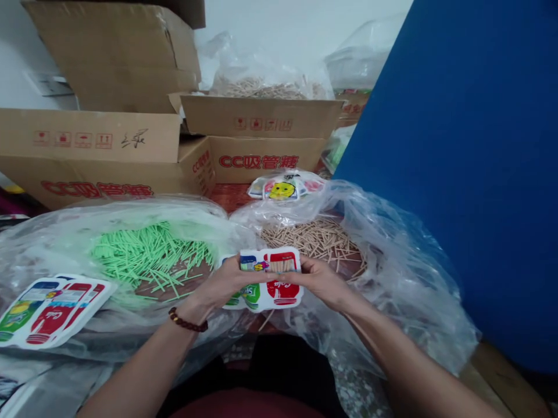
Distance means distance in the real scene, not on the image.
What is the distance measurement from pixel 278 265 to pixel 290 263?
20mm

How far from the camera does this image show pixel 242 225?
42.5cm

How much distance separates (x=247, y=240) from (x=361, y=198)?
0.31m

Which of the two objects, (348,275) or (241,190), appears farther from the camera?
(241,190)

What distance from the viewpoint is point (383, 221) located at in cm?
48.0

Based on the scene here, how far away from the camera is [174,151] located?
14.56 inches

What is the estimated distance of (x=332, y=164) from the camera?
773mm

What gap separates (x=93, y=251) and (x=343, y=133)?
0.89 meters

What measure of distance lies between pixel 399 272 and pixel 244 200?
51.5 centimetres

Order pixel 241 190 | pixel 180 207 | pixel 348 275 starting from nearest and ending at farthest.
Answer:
pixel 180 207, pixel 348 275, pixel 241 190

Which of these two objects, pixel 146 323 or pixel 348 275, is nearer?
pixel 146 323

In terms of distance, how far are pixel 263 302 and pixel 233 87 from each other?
71.8 centimetres

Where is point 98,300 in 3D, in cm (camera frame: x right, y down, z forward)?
(-34.8, 23.6, 29.8)

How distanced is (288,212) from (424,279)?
0.33 m

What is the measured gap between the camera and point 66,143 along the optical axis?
0.33 metres

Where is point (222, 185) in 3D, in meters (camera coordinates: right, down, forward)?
(-0.245, -0.134, 0.764)

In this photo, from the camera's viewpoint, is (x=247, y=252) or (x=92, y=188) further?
(x=92, y=188)

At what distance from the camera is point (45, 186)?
1.284ft

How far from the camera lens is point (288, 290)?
300mm

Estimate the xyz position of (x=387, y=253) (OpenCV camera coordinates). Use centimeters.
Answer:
(24.8, 13.8, 47.7)

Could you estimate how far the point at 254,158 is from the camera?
26.88 inches

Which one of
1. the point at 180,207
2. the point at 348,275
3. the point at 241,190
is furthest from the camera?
the point at 241,190

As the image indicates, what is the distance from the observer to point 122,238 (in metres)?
0.41
